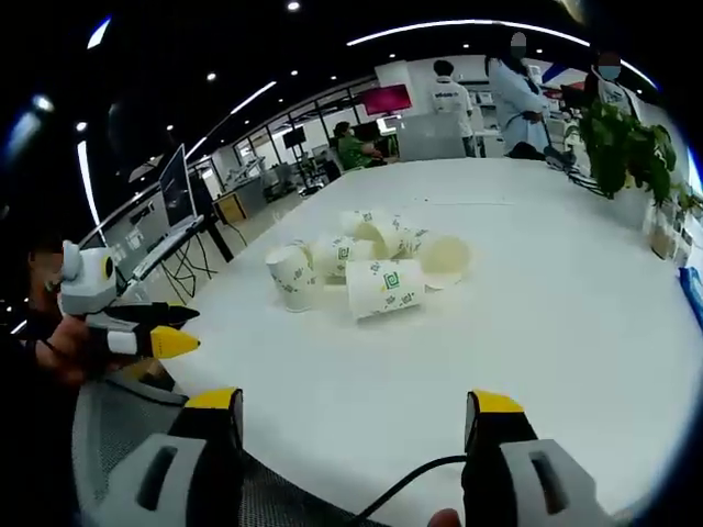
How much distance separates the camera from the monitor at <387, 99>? Its depth is about 212.2 cm.
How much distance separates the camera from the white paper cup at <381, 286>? Its depth is about 24.6 cm.
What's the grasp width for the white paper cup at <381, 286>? About 5.8 cm.
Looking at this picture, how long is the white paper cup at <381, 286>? About 8.3 cm.
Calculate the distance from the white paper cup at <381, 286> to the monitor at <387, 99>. I'd say 289.7 cm.
